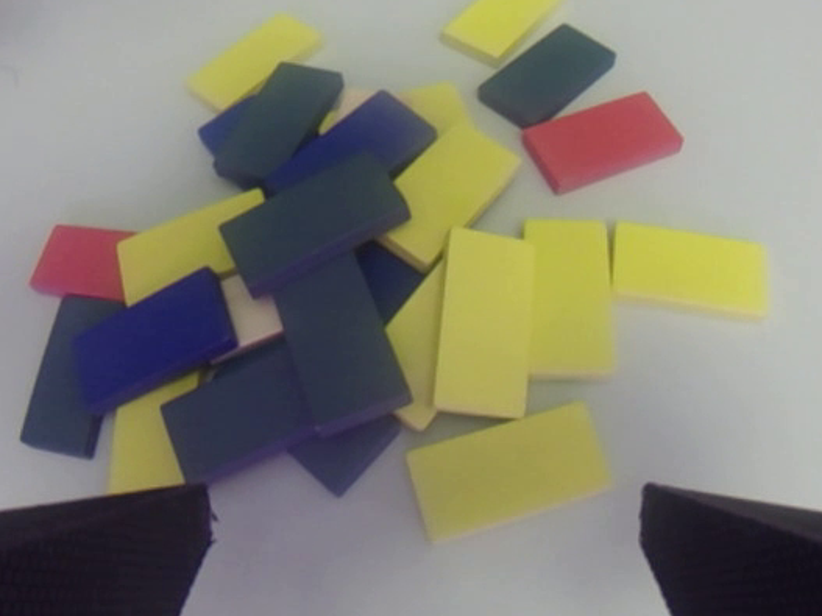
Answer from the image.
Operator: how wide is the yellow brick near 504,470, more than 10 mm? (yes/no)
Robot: Yes.
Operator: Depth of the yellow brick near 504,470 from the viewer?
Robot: ~15.3 cm.
